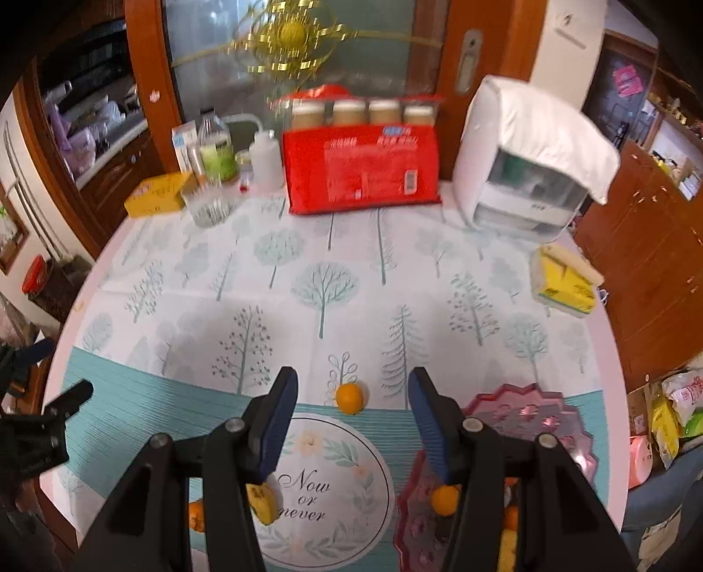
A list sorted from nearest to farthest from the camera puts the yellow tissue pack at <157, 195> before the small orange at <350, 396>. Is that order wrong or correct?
wrong
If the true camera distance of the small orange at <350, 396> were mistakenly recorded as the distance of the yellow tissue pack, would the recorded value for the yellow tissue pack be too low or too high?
too low
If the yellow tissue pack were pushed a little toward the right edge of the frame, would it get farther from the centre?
no
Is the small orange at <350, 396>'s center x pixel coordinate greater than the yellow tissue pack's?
yes
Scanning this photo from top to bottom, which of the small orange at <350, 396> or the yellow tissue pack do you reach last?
the small orange
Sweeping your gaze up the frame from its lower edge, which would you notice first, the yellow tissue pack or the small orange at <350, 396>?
the small orange
